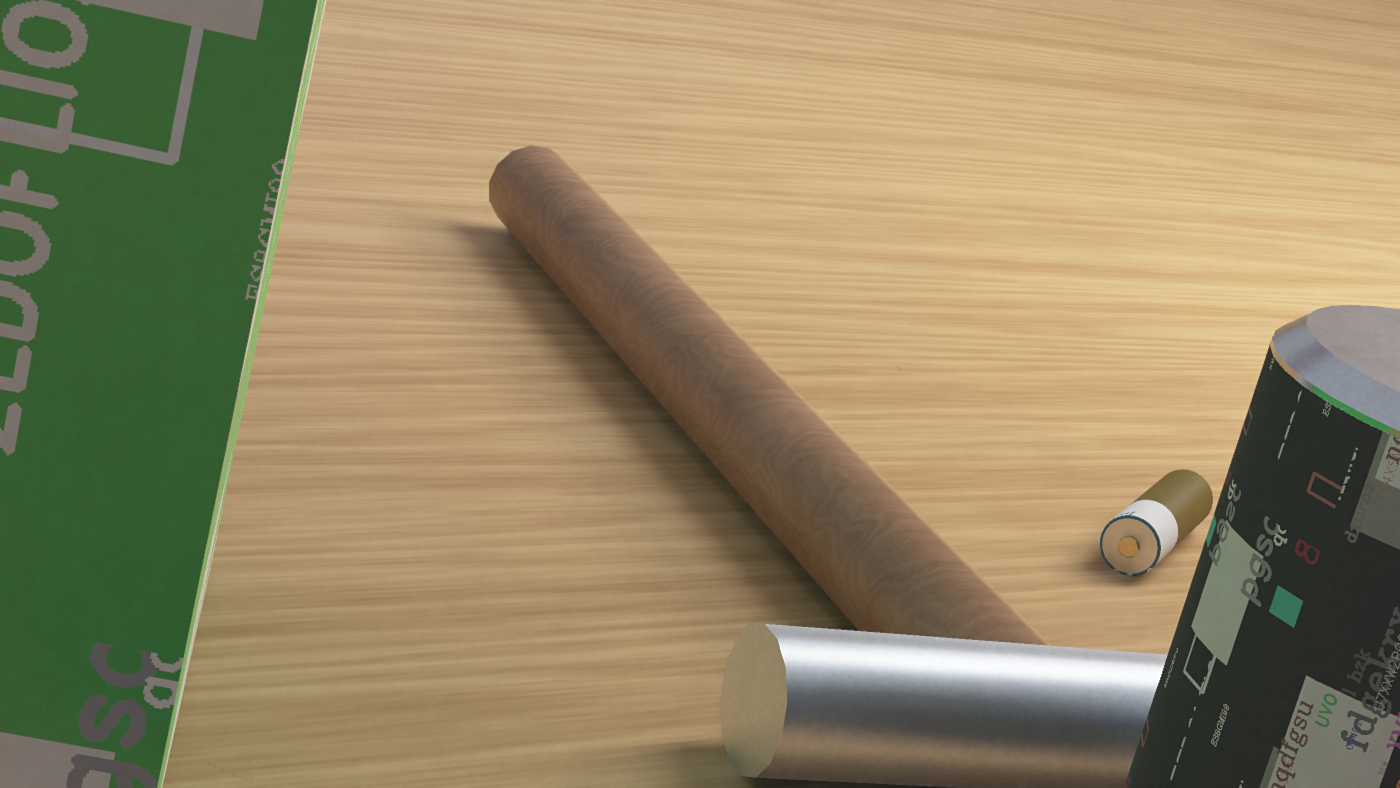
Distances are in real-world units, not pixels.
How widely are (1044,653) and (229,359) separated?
0.215 m

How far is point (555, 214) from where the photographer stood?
706 millimetres

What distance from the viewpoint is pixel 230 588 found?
19.09 inches

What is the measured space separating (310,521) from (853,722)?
0.127 metres

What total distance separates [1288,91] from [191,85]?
1138mm

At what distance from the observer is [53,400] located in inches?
12.02

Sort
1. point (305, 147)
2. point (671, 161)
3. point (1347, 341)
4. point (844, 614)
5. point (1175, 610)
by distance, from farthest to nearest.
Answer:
point (671, 161)
point (305, 147)
point (1175, 610)
point (844, 614)
point (1347, 341)

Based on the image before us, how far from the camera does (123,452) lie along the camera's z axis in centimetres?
30.8

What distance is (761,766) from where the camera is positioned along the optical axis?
0.456 m

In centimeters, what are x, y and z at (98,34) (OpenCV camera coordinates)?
(-6.6, -3.9, 29.2)

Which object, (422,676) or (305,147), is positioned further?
(305,147)

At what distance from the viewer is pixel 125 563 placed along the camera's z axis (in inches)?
12.31

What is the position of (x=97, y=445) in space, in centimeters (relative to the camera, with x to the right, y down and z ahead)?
(-6.9, 0.6, 30.8)

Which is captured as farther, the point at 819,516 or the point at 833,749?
the point at 819,516

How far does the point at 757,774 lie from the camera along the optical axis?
1.501 ft

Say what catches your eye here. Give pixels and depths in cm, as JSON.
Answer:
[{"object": "hammer", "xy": [847, 540], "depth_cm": 53.2}]

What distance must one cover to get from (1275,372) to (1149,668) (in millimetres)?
105

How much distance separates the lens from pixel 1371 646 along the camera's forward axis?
1.239 feet
